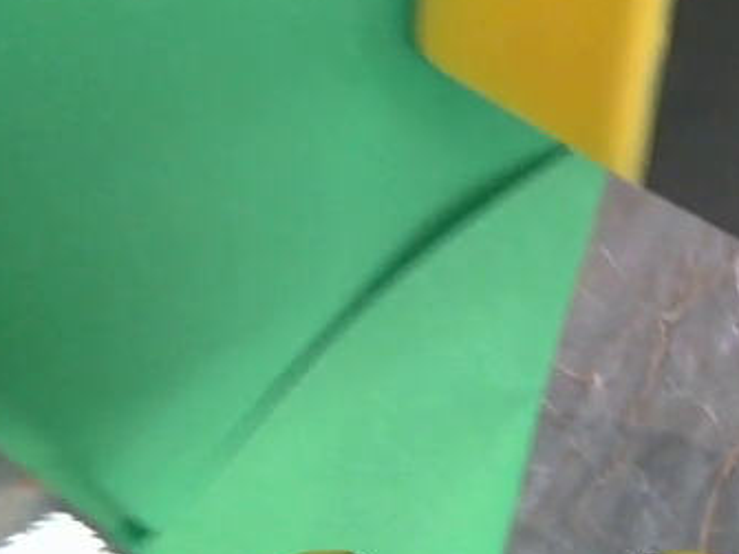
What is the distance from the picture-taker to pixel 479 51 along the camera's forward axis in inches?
4.63

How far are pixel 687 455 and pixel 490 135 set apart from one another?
160 millimetres

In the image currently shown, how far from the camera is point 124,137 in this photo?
11.4cm

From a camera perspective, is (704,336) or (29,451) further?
(704,336)

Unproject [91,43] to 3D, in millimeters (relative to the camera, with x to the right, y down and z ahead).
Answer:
(-33, -28, 110)

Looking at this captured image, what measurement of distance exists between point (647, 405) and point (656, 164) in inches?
5.81

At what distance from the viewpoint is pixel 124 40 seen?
4.39 inches

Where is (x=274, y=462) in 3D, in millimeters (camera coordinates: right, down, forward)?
(-14, 29, 139)

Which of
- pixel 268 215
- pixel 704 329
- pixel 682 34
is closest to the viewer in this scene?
pixel 682 34

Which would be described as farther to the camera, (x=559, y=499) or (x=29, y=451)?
(x=559, y=499)

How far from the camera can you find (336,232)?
0.431 feet

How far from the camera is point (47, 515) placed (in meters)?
0.135

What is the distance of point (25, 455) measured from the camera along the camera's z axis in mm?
126

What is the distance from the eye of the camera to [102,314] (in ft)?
0.398

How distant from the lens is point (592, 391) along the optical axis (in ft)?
0.724

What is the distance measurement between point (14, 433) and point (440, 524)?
70 mm

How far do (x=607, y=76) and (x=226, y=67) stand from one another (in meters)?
0.050

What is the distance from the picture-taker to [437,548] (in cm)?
15.5

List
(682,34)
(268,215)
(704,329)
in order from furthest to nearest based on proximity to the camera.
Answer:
(704,329)
(268,215)
(682,34)

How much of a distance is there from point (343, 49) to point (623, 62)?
0.041 meters

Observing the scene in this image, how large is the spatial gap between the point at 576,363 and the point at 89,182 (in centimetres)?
13.8

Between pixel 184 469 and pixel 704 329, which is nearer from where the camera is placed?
pixel 184 469

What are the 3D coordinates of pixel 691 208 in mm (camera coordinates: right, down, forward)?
(42, -9, 109)
